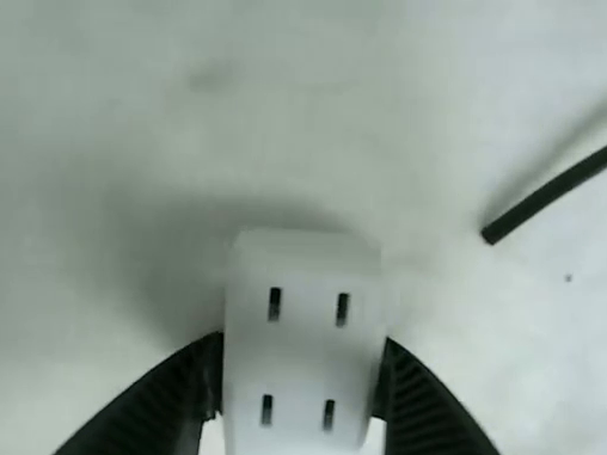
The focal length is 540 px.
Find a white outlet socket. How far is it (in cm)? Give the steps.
Position in the image: (302, 342)
Edge pixels: (223, 353), (379, 366)
Span in the image = √((379 − 223)² + (366 − 353)²) = 157 px
True span ≈ 3.1 cm
Distance = focal length × true span ÷ span in the image = 540 × 3.1 ÷ 157 = 10.7 cm
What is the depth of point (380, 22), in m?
0.100
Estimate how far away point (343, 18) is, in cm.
10.0
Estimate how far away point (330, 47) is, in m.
0.101
